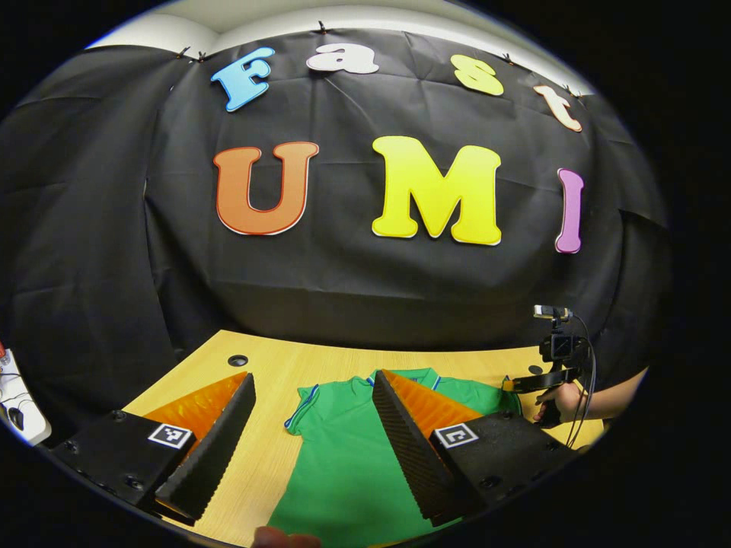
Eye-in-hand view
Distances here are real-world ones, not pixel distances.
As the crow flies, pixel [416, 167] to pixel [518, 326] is 58cm.
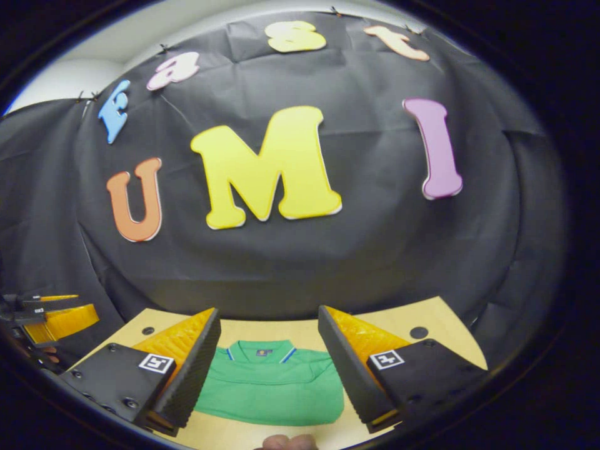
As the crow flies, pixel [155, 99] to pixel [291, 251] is 74cm.
